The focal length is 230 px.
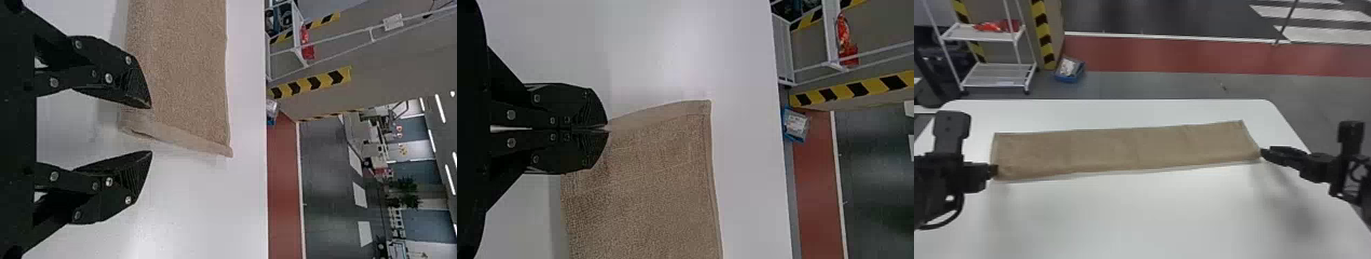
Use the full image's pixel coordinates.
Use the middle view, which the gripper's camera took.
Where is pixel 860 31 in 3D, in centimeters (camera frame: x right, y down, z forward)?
(119.5, -66.0, 157.7)

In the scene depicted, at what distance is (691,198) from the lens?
25.1cm

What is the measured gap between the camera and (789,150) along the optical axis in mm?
1992

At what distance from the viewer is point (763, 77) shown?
14.93 inches

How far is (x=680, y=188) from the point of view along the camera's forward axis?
0.806 feet

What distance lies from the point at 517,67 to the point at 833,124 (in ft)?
9.779

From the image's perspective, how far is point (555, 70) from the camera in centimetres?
20.1

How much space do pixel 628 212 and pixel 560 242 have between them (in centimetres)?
5.9

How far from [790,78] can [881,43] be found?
587mm

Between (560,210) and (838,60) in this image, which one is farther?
(838,60)

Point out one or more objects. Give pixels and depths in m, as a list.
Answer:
- towel (646, 189): 0.230 m

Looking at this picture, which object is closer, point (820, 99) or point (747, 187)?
point (747, 187)

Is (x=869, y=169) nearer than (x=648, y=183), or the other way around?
(x=648, y=183)

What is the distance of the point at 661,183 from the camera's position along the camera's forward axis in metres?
0.238

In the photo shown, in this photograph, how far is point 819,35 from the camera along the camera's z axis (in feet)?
5.864

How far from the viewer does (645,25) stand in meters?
0.259

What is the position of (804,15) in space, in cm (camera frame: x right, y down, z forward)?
(96.5, -91.5, 187.6)

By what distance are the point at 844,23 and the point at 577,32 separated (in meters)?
1.787
